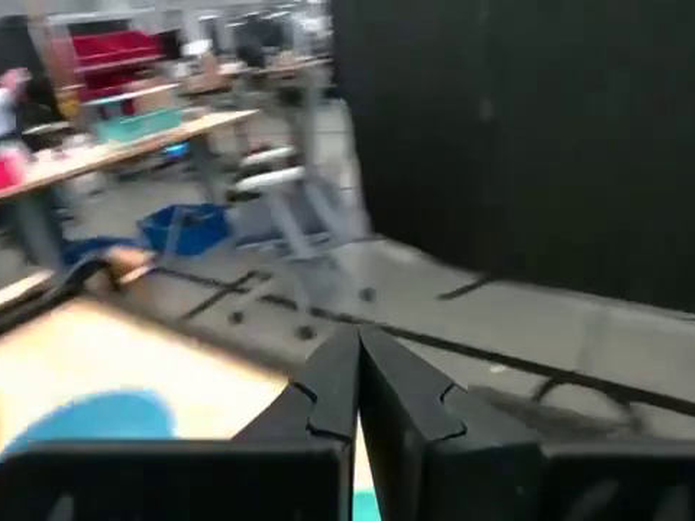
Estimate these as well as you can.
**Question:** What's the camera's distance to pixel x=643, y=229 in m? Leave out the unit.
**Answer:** 1.9

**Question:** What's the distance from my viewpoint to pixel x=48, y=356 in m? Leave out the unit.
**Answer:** 0.6

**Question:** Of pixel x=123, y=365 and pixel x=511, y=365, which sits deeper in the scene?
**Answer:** pixel x=511, y=365

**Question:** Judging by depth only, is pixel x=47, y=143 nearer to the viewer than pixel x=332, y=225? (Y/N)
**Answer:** N.

